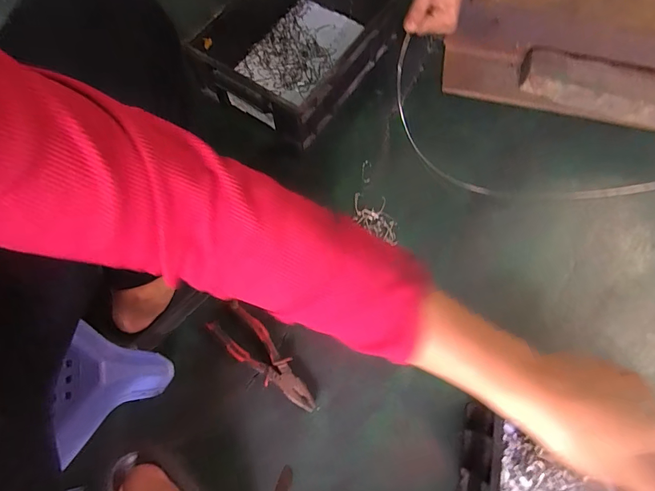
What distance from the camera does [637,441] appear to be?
0.220 meters

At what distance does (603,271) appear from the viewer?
26.61 inches

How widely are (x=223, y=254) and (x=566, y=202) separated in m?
0.686

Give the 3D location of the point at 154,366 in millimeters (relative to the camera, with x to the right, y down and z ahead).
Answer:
(-243, 171, 560)

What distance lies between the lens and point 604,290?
2.190ft

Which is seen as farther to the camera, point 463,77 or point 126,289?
point 463,77

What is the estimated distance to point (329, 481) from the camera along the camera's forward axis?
1.861ft

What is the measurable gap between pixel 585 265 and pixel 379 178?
1.247 ft

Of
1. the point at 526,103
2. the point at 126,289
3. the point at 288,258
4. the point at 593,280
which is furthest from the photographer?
the point at 526,103

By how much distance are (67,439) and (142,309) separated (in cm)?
16.6

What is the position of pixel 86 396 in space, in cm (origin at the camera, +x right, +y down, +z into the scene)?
(-27.6, 17.3, 45.5)

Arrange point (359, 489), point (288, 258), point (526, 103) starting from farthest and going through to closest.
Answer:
point (526, 103), point (359, 489), point (288, 258)

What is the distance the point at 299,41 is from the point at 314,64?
60mm

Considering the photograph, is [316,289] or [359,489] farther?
[359,489]

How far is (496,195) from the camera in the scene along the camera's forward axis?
0.696 metres

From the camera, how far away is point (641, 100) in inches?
28.25

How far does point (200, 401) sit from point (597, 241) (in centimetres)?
70.2

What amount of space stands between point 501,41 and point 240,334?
2.386 ft

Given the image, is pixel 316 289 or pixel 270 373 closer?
pixel 316 289

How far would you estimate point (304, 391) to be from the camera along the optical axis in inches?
23.17

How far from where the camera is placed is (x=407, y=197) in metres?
0.712

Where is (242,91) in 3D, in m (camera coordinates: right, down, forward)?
(-0.138, -0.248, 0.641)

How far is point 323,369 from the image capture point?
0.607m
